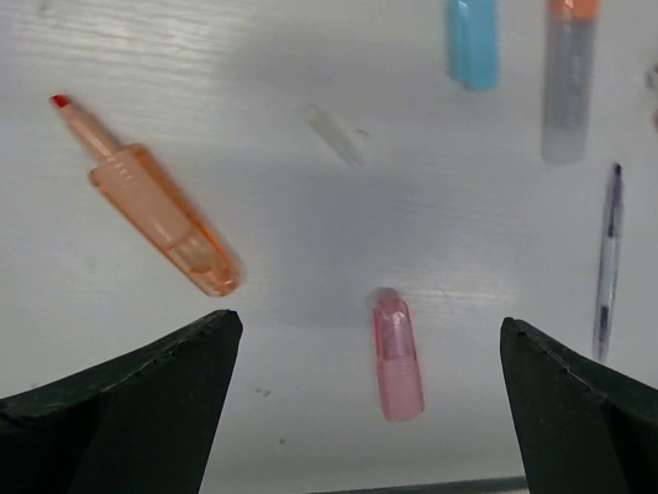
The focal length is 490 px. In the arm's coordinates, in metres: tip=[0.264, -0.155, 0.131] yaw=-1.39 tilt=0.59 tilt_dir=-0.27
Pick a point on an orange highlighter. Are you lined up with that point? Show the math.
Orange highlighter: at (166, 217)
Where the gripper would land: (312, 226)
Offset right in the picture ≈ -0.069 m
Offset up in the picture ≈ 0.012 m
Picture right, in the arm's axes = (cos(yaw), sin(yaw)) = (cos(-1.39), sin(-1.39)) = (0.180, -0.984)
Picture up, in the arm's axes = (-sin(yaw), cos(yaw)) = (0.984, 0.180)
Move = offset right · picture right + offset up · picture up = -0.069 · (0.180, -0.984) + 0.012 · (0.984, 0.180) = (-0.001, 0.070) m
Goal = tip + move = (0.264, -0.155) + (-0.001, 0.070) = (0.263, -0.085) m
Distance to move = √((-0.001)² + 0.070²) = 0.070 m
Lined up (within 0.02 m)? 0.070 ≥ 0.02, so no
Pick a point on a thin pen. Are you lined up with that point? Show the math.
Thin pen: at (608, 261)
Where the gripper would land: (312, 226)
Offset right in the picture ≈ 0.186 m
Offset up in the picture ≈ -0.034 m
Picture right, in the arm's axes = (cos(yaw), sin(yaw)) = (cos(-1.39), sin(-1.39)) = (0.180, -0.984)
Picture up, in the arm's axes = (-sin(yaw), cos(yaw)) = (0.984, 0.180)
Move = offset right · picture right + offset up · picture up = 0.186 · (0.180, -0.984) + (-0.034) · (0.984, 0.180) = (0.000, -0.189) m
Goal = tip + move = (0.264, -0.155) + (0.000, -0.189) = (0.264, -0.344) m
Distance to move = √(0.000² + (-0.189)²) = 0.189 m
Lined up (within 0.02 m)? 0.189 ≥ 0.02, so no
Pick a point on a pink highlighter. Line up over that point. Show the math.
Pink highlighter: at (398, 371)
Where the gripper would land: (312, 226)
Offset right in the picture ≈ 0.046 m
Offset up in the picture ≈ -0.091 m
Picture right, in the arm's axes = (cos(yaw), sin(yaw)) = (cos(-1.39), sin(-1.39)) = (0.180, -0.984)
Picture up, in the arm's axes = (-sin(yaw), cos(yaw)) = (0.984, 0.180)
Move = offset right · picture right + offset up · picture up = 0.046 · (0.180, -0.984) + (-0.091) · (0.984, 0.180) = (-0.081, -0.062) m
Goal = tip + move = (0.264, -0.155) + (-0.081, -0.062) = (0.183, -0.217) m
Distance to move = √((-0.081)² + (-0.062)²) = 0.102 m
Lined up before the move (within 0.02 m)? 0.102 ≥ 0.02, so no
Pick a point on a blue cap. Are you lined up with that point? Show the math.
Blue cap: at (472, 38)
Where the gripper would land: (312, 226)
Offset right in the picture ≈ 0.078 m
Offset up in the picture ≈ 0.092 m
Picture right, in the arm's axes = (cos(yaw), sin(yaw)) = (cos(-1.39), sin(-1.39)) = (0.180, -0.984)
Picture up, in the arm's axes = (-sin(yaw), cos(yaw)) = (0.984, 0.180)
Move = offset right · picture right + offset up · picture up = 0.078 · (0.180, -0.984) + 0.092 · (0.984, 0.180) = (0.105, -0.060) m
Goal = tip + move = (0.264, -0.155) + (0.105, -0.060) = (0.369, -0.215) m
Distance to move = √(0.105² + (-0.060)²) = 0.121 m
Lined up (within 0.02 m)? 0.121 ≥ 0.02, so no
